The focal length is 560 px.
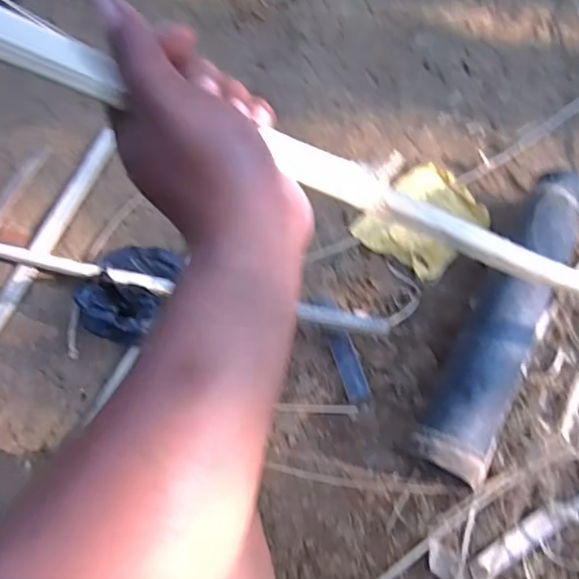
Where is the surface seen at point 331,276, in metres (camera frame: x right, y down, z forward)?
(0.067, -0.021, 0.897)

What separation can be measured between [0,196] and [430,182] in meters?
0.75

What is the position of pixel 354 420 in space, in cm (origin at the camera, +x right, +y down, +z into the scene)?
(9.1, 18.5, 79.0)

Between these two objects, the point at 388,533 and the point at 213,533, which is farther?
the point at 388,533

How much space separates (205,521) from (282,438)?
56.5 cm

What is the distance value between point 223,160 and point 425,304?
0.67m

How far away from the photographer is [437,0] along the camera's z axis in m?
1.17

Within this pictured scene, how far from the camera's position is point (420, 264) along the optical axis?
0.89m

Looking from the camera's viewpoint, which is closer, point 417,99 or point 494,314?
point 494,314

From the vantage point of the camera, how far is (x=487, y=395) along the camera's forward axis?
0.71m

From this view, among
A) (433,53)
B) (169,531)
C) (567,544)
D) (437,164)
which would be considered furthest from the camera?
(433,53)

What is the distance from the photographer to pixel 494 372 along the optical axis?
719mm

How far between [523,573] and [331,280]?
0.47m

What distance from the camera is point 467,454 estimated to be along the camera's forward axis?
0.68m

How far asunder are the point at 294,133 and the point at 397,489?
2.024 feet

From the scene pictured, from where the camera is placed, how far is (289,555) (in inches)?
28.55

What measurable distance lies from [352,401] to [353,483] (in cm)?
11.1

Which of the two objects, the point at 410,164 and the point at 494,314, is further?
the point at 410,164

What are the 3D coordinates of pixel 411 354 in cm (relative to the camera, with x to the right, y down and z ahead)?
(17.8, 9.5, 81.6)

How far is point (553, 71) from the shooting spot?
40.46 inches

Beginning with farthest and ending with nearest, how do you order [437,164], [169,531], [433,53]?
[433,53] → [437,164] → [169,531]

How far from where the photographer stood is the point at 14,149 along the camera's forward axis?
3.386 feet

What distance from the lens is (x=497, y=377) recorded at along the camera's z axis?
2.374 feet
